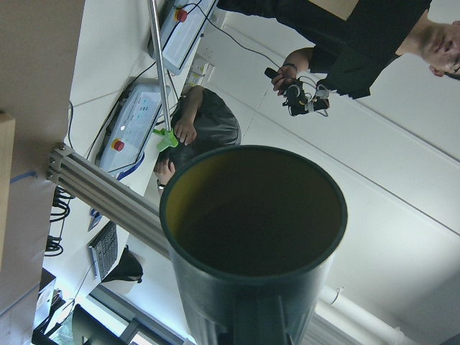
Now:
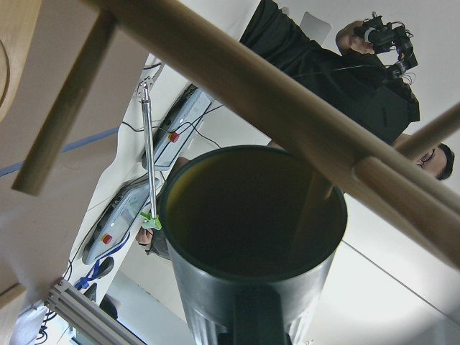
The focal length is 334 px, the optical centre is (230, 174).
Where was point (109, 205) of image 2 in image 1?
[117, 104]
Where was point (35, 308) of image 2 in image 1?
[36, 177]
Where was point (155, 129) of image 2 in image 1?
[161, 2]
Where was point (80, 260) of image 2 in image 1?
hidden
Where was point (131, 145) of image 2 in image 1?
[133, 18]
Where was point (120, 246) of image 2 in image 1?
[135, 166]
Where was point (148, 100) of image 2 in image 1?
out of view
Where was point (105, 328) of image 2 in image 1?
[117, 193]
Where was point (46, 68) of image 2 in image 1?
out of view
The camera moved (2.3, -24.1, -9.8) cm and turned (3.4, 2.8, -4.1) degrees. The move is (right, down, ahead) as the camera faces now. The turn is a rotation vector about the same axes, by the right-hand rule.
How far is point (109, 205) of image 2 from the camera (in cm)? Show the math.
Same point in image 1: (117, 104)
Lens distortion: small
Without the rotation = (117, 104) rotated by (-3.4, -2.8, 4.1) degrees = (105, 115)
Shift in y = 115 - 205 = -90 px
Pixels from centre = 115 - 174 = -59 px
Depth = (focal length * move down - pixels from centre * move ahead) / shift = (334 * (-24.1) - (-59) * (-9.8)) / (-90) = (-8049.4 - 578.2) / (-90) = -8627.6 / (-90) = 95.9 cm
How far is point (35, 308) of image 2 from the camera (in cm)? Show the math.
Same point in image 1: (36, 177)
Lens distortion: small
Without the rotation = (36, 177) rotated by (-3.4, -2.8, 4.1) degrees = (13, 182)
Shift in y = 182 - 308 = -126 px
Pixels from centre = 182 - 174 = 8 px
Depth = (focal length * move down - pixels from centre * move ahead) / shift = (334 * (-24.1) - 8 * (-9.8)) / (-126) = (-8049.4 - (-78.4)) / (-126) = -7971 / (-126) = 63.3 cm
